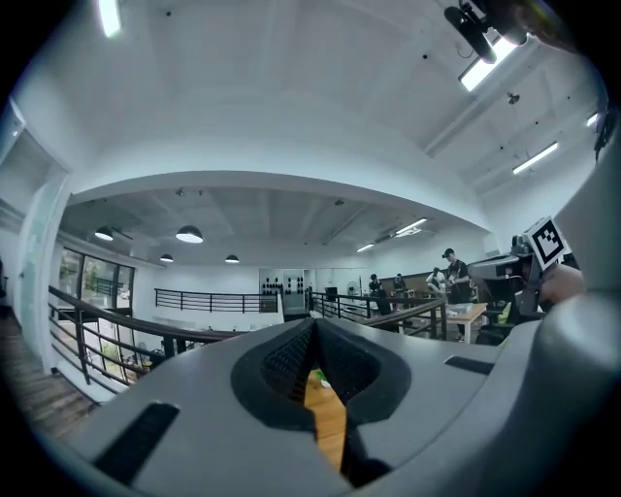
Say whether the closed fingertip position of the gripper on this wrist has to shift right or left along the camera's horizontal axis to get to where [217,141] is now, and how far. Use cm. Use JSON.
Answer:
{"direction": "left", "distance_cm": 86.7}

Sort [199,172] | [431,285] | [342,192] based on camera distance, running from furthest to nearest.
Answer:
[431,285] > [342,192] > [199,172]

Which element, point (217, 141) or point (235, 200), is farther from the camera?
point (235, 200)

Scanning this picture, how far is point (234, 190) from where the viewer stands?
3153 mm

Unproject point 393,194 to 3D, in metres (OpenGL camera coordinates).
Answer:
(0.853, 0.539, -1.370)

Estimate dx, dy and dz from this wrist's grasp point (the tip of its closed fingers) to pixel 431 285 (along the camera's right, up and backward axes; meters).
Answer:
(3.355, -1.065, -3.274)

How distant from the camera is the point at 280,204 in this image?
3.994m

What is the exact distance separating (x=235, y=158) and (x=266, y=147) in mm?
300

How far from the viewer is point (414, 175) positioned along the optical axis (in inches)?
65.06

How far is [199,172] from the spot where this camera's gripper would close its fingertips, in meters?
1.376

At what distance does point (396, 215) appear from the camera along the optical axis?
433.3 cm

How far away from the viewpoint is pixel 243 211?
13.345 feet

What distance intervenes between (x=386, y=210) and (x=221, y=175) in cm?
433.1

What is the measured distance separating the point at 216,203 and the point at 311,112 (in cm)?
327.8

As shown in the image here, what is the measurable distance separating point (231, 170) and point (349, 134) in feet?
4.695

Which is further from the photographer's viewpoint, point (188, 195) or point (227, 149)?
point (188, 195)

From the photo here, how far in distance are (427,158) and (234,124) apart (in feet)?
9.884

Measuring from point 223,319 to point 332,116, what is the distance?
24.142 feet

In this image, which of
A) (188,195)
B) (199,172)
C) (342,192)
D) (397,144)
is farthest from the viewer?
(188,195)

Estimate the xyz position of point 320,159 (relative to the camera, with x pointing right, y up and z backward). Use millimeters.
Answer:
(83, 802, -1241)

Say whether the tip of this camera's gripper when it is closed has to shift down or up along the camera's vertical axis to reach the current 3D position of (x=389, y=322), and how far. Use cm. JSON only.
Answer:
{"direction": "down", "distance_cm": 57.2}

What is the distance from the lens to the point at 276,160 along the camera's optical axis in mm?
1114

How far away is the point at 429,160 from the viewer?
200.2cm

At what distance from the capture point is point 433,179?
182.3cm

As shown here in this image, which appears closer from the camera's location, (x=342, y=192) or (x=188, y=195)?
(x=342, y=192)

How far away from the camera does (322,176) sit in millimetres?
1184

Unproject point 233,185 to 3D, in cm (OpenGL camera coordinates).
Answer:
(-69.0, 53.3, -115.2)
